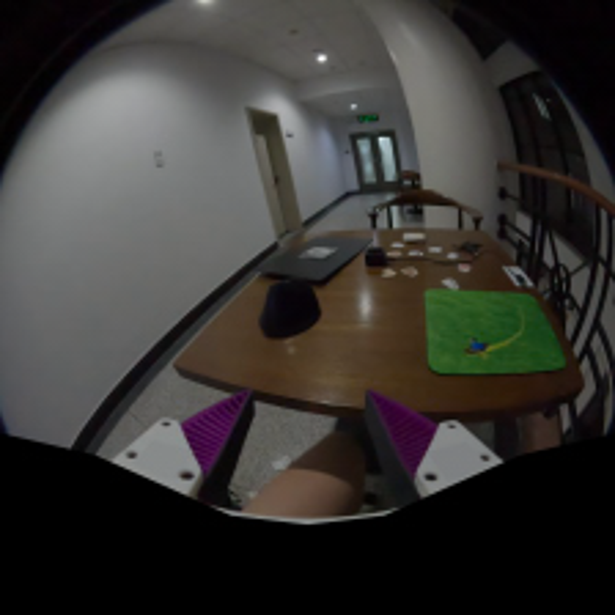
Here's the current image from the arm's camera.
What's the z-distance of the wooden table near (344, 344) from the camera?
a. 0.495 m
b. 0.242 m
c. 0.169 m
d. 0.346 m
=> d
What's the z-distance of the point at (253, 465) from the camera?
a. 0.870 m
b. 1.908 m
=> a
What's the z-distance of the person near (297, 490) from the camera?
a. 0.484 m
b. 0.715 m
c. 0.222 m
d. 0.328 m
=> c
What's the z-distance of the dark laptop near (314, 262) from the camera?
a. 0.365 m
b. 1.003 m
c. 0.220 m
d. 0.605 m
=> d
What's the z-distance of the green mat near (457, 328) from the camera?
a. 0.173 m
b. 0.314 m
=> b
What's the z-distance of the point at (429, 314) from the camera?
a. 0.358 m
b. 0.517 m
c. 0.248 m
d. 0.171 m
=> a
